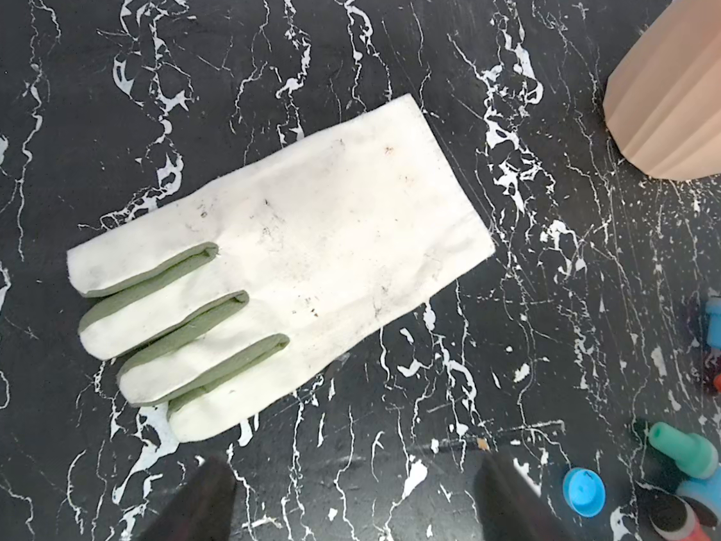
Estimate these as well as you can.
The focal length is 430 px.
To push the blue cap at (580, 486) off the farther of the photo's left and right edges, which side of it do I poke, right or left?
a) right
b) left
Answer:
a
If this camera image were flipped horizontally once, which side of the white glove at (311, 245) would the blue cap at (580, 486) be on: left or right?
a) right
b) left
Answer:
b
Would the horizontal pixel coordinate of the centre be smaller than that of the plant pot at (700, 117)?
a) no
b) yes
Answer:
b
